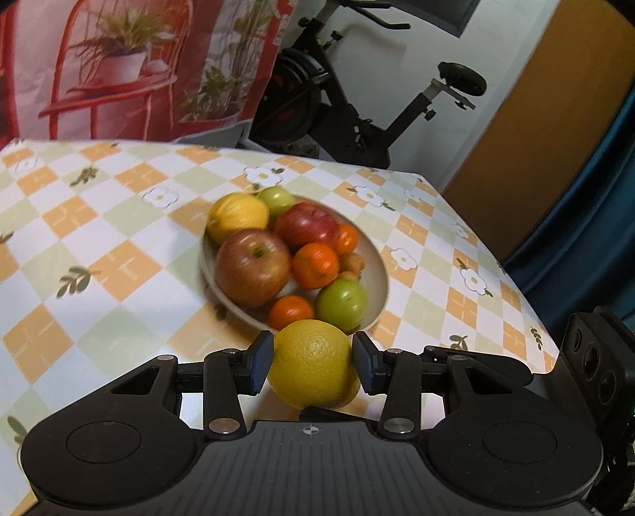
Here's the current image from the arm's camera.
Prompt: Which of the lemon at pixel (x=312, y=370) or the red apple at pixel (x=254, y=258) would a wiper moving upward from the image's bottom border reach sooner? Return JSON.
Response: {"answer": "the lemon"}

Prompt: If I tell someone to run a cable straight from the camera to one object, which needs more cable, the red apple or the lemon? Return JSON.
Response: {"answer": "the red apple"}

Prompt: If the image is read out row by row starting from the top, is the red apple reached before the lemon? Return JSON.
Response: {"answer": "yes"}

